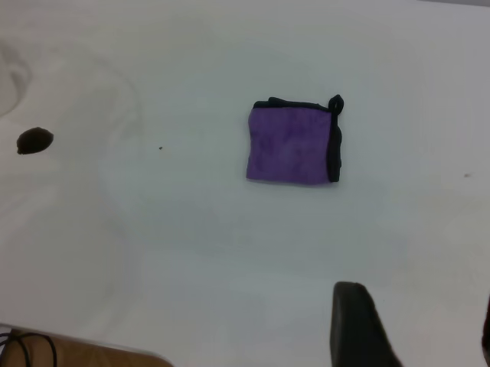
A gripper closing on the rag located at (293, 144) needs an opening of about 4.4 inches.
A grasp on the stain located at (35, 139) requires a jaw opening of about 1.9 inches.
